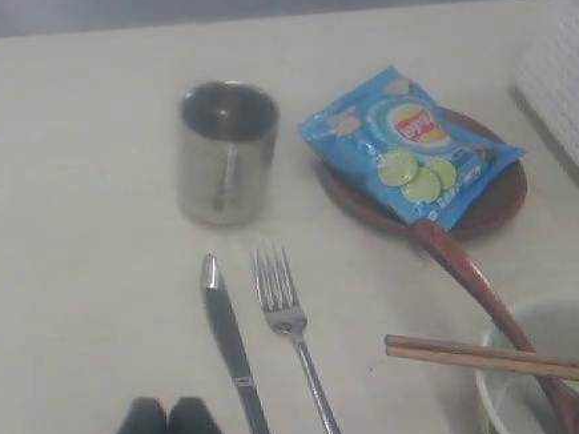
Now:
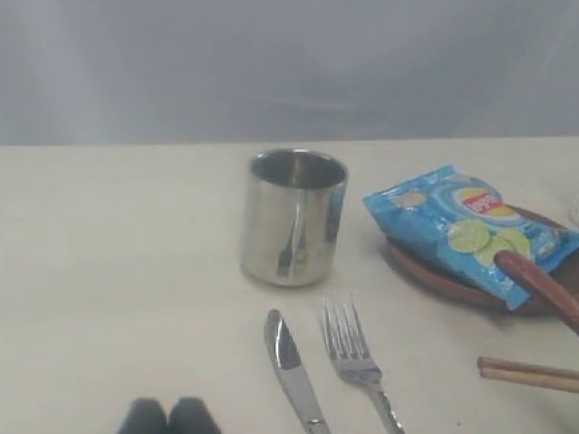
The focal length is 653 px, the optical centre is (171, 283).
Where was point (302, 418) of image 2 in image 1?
[234, 376]
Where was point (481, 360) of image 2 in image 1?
[389, 336]
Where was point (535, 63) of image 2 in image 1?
out of view
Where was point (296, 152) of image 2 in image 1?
[228, 85]
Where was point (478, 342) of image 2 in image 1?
[399, 276]
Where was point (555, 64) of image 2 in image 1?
out of view
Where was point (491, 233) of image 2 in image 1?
[419, 164]
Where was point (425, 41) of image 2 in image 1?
out of view
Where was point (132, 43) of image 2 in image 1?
out of view
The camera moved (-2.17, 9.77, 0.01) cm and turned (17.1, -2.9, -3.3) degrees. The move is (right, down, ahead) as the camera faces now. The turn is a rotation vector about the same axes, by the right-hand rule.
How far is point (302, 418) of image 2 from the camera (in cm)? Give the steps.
In image 1: (234, 376)
Lens distortion: small
Corrected for the turn = (234, 376) rotated by (-17.1, 2.9, 3.3) degrees = (263, 597)
Disparity in y = 597 - 418 = 179 px
Pixels from centre = 597 - 283 = 314 px
Depth = (focal length * move down - pixels from centre * move ahead) / disparity = (653 * 9.77 - 314 * 0.01) / 179 = (6379.81 - 3.14) / 179 = 6376.67 / 179 = 35.6 cm
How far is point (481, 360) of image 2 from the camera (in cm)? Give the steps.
In image 1: (389, 336)
Lens distortion: small
Corrected for the turn = (389, 336) rotated by (-17.1, 2.9, 3.3) degrees = (435, 562)
Disparity in y = 562 - 360 = 202 px
Pixels from centre = 562 - 283 = 279 px
Depth = (focal length * move down - pixels from centre * move ahead) / disparity = (653 * 9.77 - 279 * 0.01) / 202 = (6379.81 - 2.79) / 202 = 6377.02 / 202 = 31.6 cm
